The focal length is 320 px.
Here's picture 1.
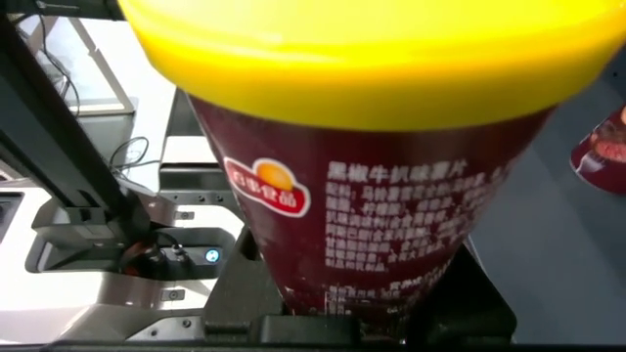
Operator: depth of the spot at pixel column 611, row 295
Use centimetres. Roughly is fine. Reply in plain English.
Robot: From the look of it, the spot at pixel column 611, row 295 is 25 centimetres from the camera.
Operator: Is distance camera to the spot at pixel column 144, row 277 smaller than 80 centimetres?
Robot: yes
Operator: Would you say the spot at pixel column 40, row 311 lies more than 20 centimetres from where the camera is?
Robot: yes
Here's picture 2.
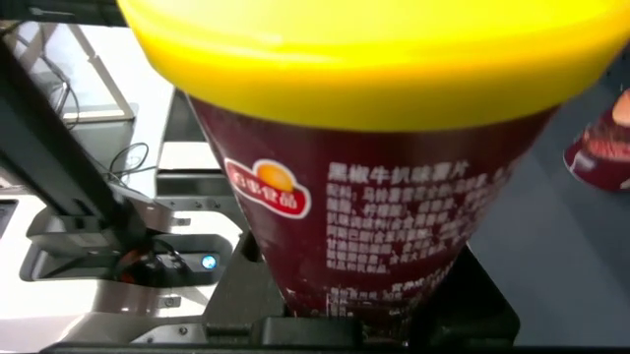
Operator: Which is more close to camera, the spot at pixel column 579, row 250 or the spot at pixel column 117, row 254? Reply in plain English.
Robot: Between the spot at pixel column 117, row 254 and the spot at pixel column 579, row 250, the nearer to the camera turns out to be the spot at pixel column 579, row 250.
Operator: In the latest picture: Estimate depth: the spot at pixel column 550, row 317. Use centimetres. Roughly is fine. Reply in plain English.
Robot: The distance from the camera to the spot at pixel column 550, row 317 is 24 centimetres.
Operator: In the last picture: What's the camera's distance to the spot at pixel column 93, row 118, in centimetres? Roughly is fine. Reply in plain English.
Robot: The distance between the lens and the spot at pixel column 93, row 118 is 159 centimetres.
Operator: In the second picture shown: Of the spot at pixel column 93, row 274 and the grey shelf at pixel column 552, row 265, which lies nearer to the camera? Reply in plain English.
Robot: In the depth comparison of the spot at pixel column 93, row 274 and the grey shelf at pixel column 552, row 265, the closer one is the grey shelf at pixel column 552, row 265.
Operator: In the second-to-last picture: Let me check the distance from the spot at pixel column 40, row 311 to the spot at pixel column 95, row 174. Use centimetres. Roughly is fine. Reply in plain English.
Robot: Measured in 3D, the distance from the spot at pixel column 40, row 311 to the spot at pixel column 95, row 174 is 18 centimetres.
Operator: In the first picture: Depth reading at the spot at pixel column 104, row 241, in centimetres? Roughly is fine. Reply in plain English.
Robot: Measured from the camera, the spot at pixel column 104, row 241 is 34 centimetres away.
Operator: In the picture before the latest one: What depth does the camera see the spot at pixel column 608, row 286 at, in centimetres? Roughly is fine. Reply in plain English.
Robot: The distance between the lens and the spot at pixel column 608, row 286 is 26 centimetres.
